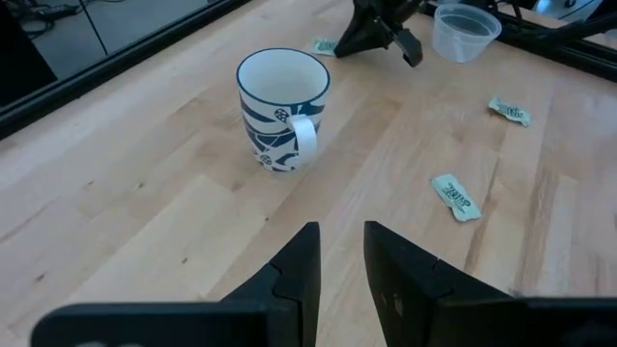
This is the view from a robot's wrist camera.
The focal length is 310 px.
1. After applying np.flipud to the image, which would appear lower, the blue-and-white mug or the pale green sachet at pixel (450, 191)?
The blue-and-white mug.
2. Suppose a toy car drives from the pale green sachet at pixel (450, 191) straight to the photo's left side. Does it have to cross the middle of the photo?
Yes.
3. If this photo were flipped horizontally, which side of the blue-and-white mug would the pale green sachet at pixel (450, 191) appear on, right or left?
Left.
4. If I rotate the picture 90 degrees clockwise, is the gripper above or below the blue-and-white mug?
Below.
